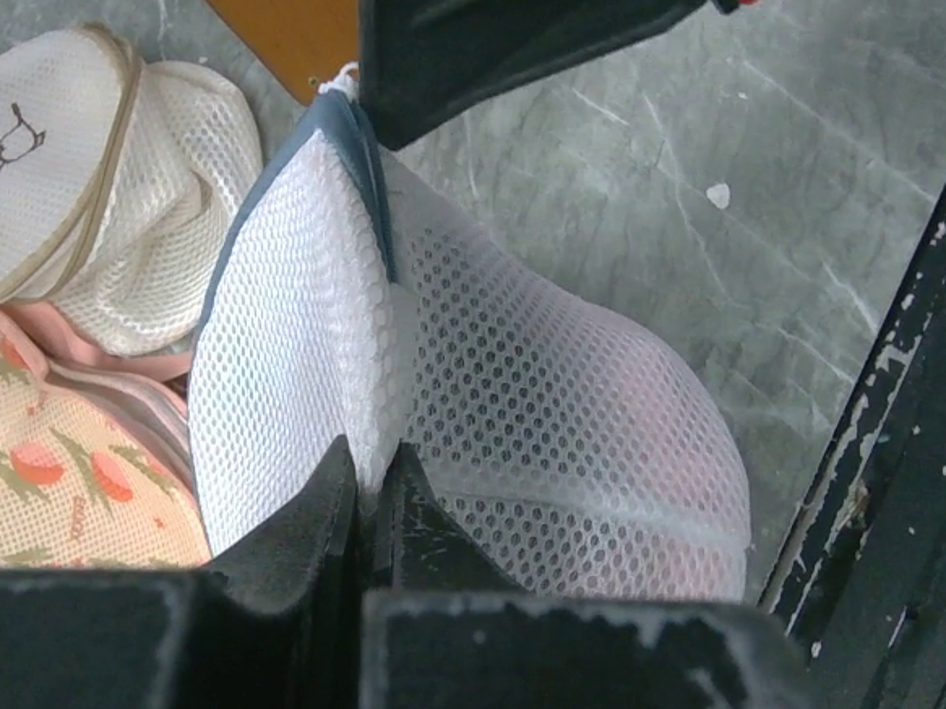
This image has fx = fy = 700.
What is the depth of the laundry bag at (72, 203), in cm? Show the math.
True size ≈ 12.9 cm
Opposite edges: (34, 300), (133, 50)
Apparent size = √((133 − 34)² + (300 − 50)²) = 269 px
Distance from the camera = focal length × true size ÷ apparent size = 700 × 12.9 ÷ 269 = 33.6 cm
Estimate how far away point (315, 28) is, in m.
0.30
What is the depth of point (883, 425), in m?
0.25
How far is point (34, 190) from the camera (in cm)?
33.1
